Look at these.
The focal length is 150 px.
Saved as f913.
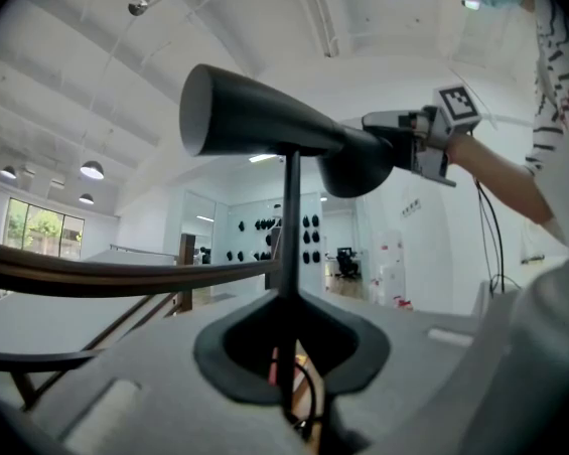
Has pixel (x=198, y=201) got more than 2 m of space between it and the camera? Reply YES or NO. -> YES
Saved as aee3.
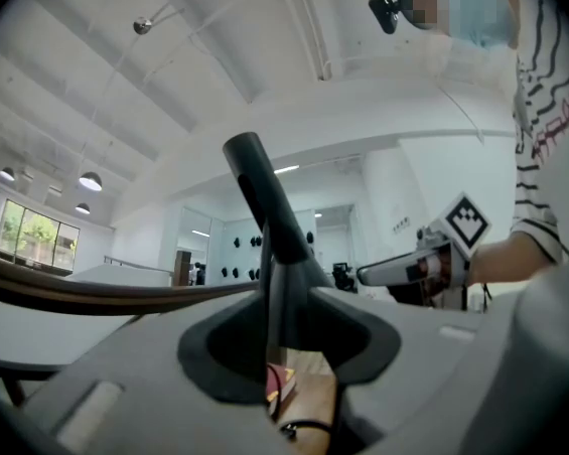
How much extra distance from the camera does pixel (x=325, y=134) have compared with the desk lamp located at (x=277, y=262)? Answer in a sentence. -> Relative to the desk lamp located at (x=277, y=262), pixel (x=325, y=134) is further back by 1.18 m.
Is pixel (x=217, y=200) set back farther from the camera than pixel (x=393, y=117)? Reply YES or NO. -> YES
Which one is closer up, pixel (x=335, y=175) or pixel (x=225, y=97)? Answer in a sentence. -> Looking at pixel (x=335, y=175) and pixel (x=225, y=97), the camera sits closer to pixel (x=225, y=97).
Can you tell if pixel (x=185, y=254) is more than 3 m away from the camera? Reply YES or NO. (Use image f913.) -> NO
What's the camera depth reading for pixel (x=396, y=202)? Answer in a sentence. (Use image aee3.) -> The camera sees pixel (x=396, y=202) at a depth of 1.58 m.
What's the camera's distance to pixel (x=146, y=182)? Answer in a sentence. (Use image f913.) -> The distance from the camera to pixel (x=146, y=182) is 2.74 m.
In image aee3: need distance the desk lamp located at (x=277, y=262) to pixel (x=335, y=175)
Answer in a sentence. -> The Euclidean distance from the desk lamp located at (x=277, y=262) to pixel (x=335, y=175) measures 3.74 m.
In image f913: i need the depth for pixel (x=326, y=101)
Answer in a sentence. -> Pixel (x=326, y=101) lies at roughly 1.22 m from the camera.
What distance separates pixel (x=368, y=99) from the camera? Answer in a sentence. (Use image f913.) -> The camera is separated from pixel (x=368, y=99) by 1.06 m.
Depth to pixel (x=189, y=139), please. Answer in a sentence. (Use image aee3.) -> The picture puts pixel (x=189, y=139) at a depth of 2.58 m.
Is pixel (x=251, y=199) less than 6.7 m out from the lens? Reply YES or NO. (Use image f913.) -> YES
